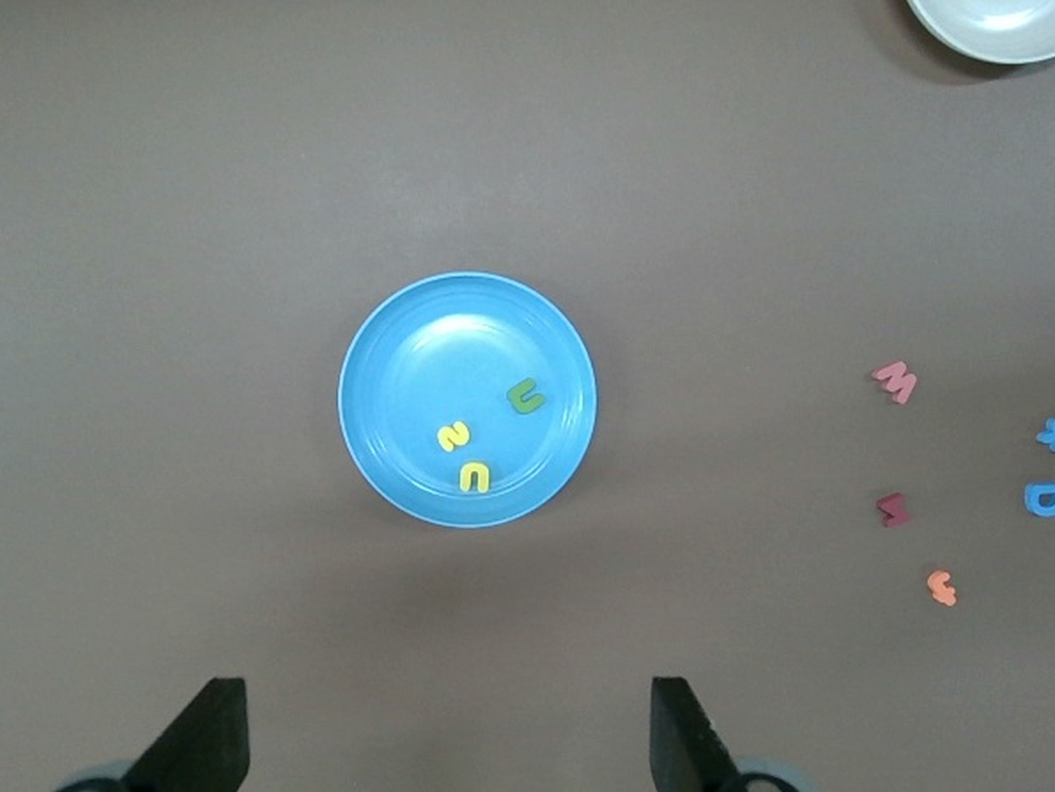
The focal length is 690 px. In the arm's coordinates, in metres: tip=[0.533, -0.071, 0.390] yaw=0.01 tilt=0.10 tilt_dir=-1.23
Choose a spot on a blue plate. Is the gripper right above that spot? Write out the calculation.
Blue plate: at (466, 381)
Going straight down, the gripper lands at: (465, 422)
Offset right in the image ~ 0.001 m
Offset up in the image ~ 0.033 m
Image right, in the arm's axes = (cos(yaw), sin(yaw)) = (cos(0.01), sin(0.01)) = (1.000, 0.010)
Image up, in the arm's axes = (-sin(yaw), cos(yaw)) = (-0.010, 1.000)
Move = offset right * image right + offset up * image up = 0.001 * (1.000, 0.010) + 0.033 * (-0.010, 1.000) = (0.001, 0.033) m
Goal = tip + move = (0.533, -0.071) + (0.001, 0.033) = (0.534, -0.038) m
Distance to move = sqrt(0.001**2 + 0.033**2) = 0.033 m
Lined up (within 0.02 m)? 0.033 >= 0.02, so no
